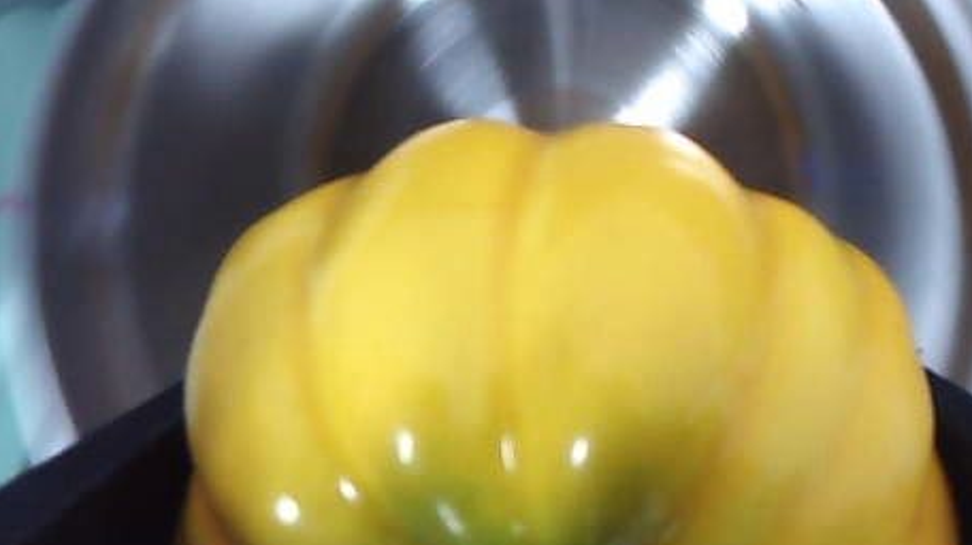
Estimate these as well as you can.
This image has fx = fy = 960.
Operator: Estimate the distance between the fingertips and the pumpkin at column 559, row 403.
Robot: 2 inches.
